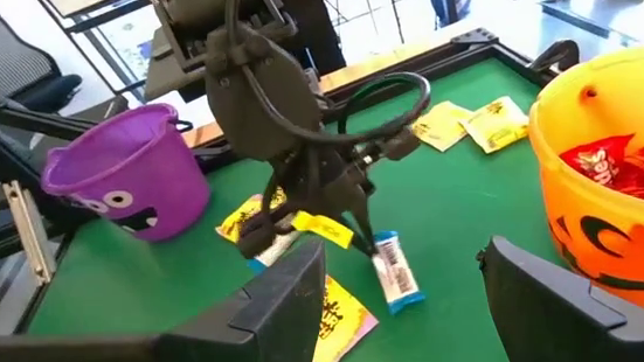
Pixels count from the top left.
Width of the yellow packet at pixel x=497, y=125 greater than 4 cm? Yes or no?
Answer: Yes.
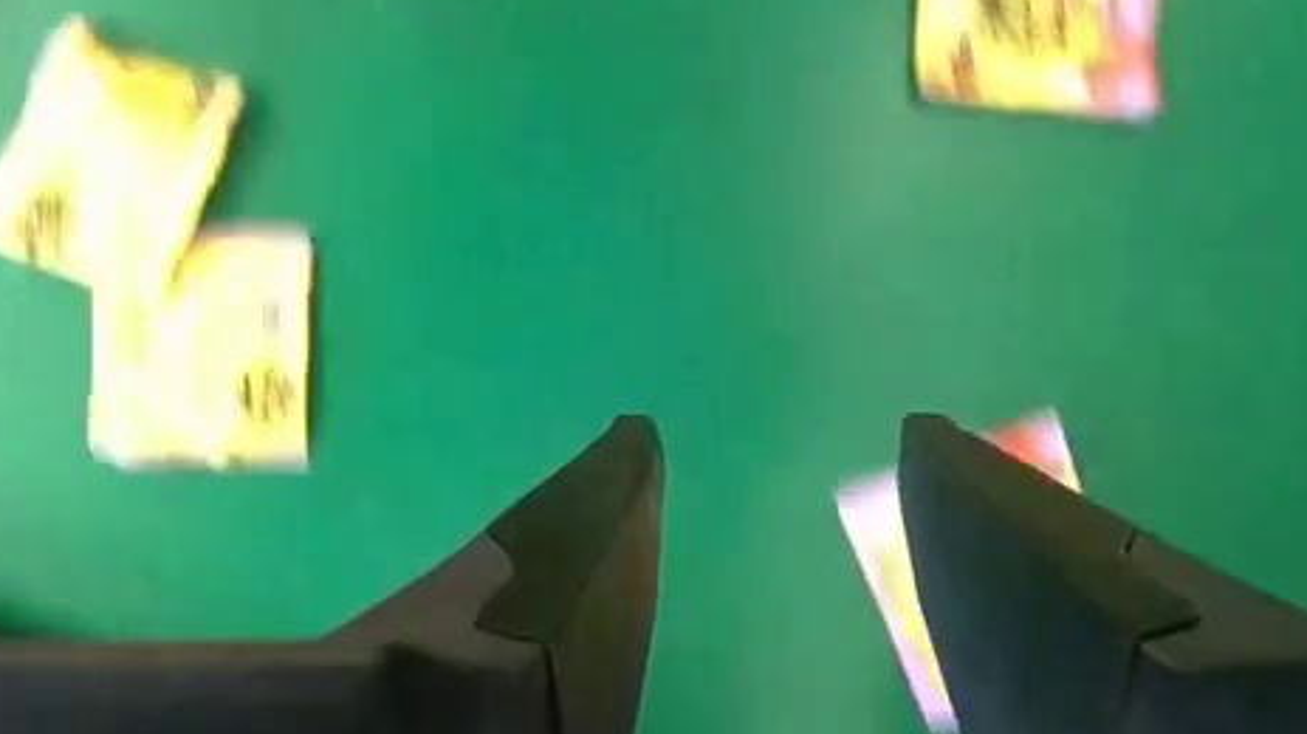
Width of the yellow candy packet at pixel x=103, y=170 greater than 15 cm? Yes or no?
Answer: No.
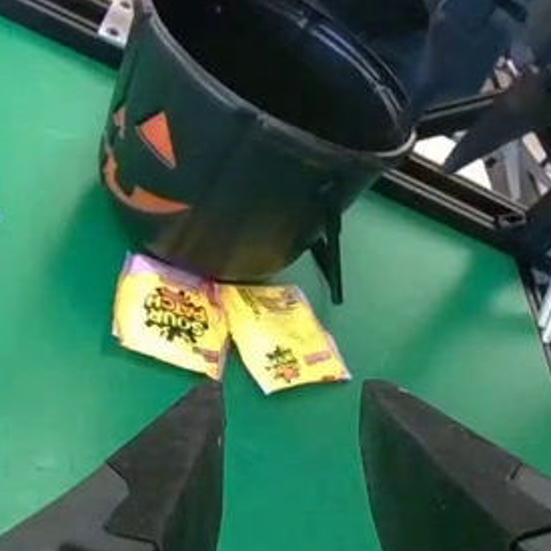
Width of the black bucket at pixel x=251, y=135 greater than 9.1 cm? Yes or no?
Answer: Yes.
